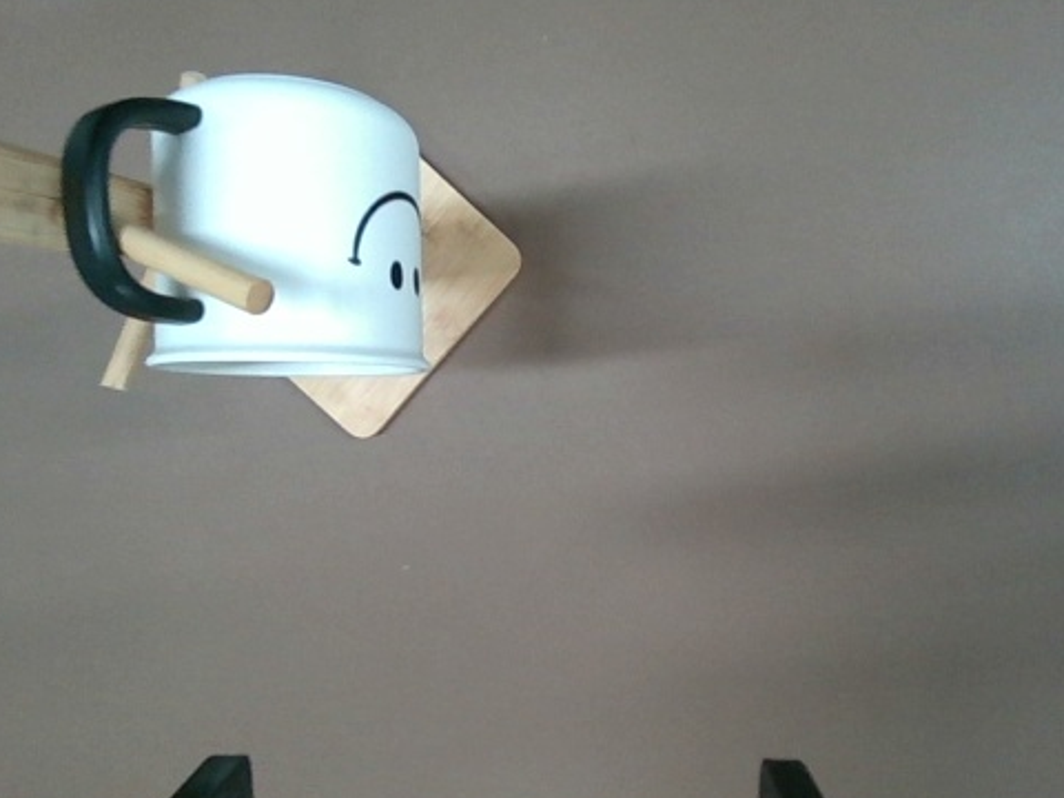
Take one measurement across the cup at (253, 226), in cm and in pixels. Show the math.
Real size ~ 10.8 cm
Endpoints: (69, 234), (419, 220)
Size in the image = sqrt((419 - 69)**2 + (234 - 220)**2) = 350 px
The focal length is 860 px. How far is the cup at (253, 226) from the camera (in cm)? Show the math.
Depth = focal length * real size / size in the image = 860 * 10.8 / 350 = 26.5 cm
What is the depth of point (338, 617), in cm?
59.3
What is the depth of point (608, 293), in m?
0.540
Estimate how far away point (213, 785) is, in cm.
13.7
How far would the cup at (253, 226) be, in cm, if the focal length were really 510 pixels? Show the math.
Depth = focal length * real size / size in the image = 510 * 10.8 / 350 = 15.7 cm
